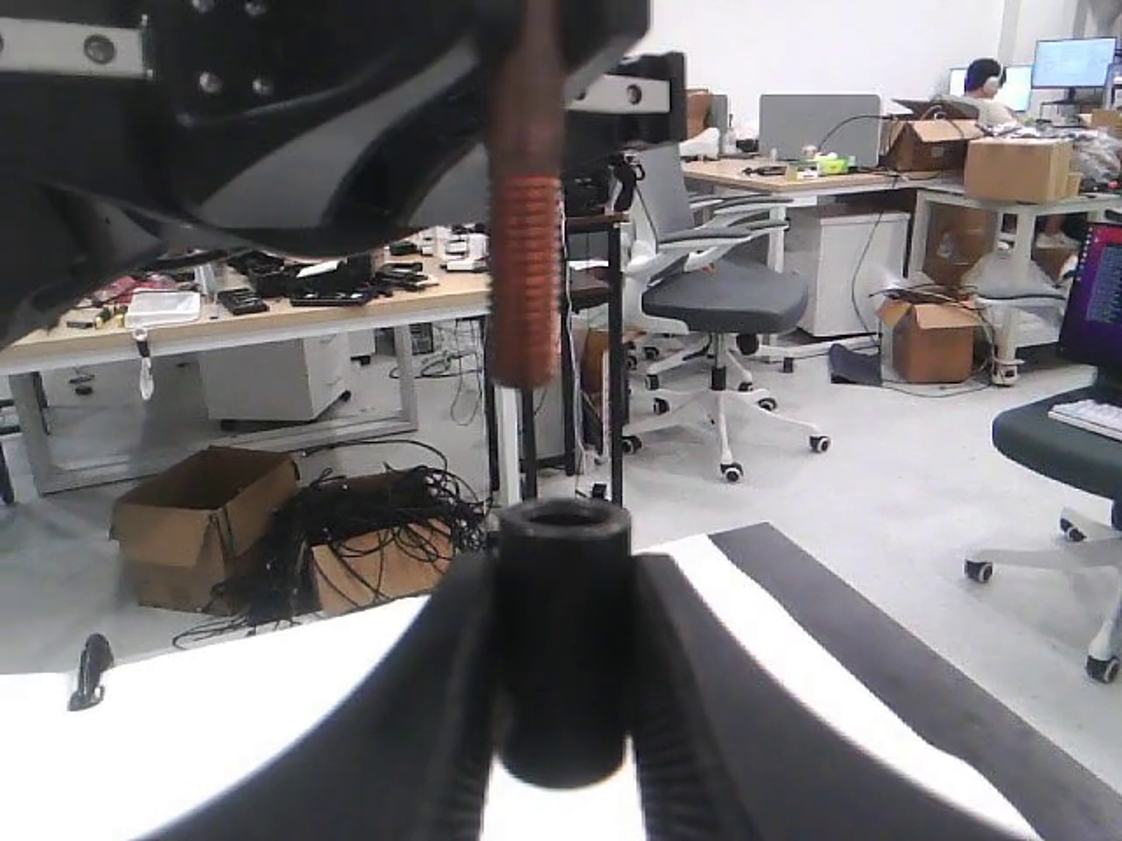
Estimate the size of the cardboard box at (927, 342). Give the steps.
Physical span ≈ 27.6 cm
Edges: (925, 382), (930, 303)
Apparent span = √((930 - 925)² + (382 - 303)²) = 79 px
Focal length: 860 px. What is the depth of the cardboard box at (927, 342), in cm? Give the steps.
Distance = focal length · physical span / apparent span = 860 · 27.6 / 79 = 300.5 cm
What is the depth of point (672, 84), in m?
0.194
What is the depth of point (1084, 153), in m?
2.879
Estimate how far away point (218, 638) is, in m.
1.844
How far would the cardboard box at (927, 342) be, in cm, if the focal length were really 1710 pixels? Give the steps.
Distance = focal length · physical span / apparent span = 1710 · 27.6 / 79 = 597.4 cm
